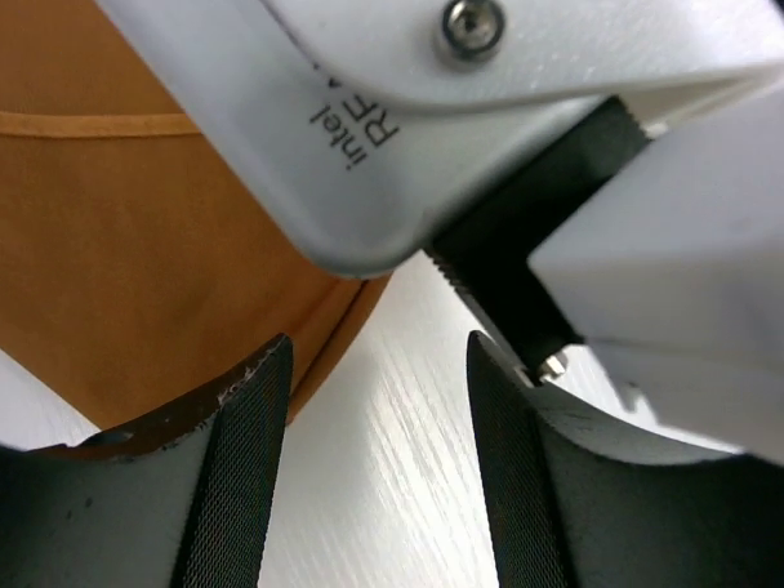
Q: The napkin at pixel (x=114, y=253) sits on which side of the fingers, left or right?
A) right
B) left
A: B
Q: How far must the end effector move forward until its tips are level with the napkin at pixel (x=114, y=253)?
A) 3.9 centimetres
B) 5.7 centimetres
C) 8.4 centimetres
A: A
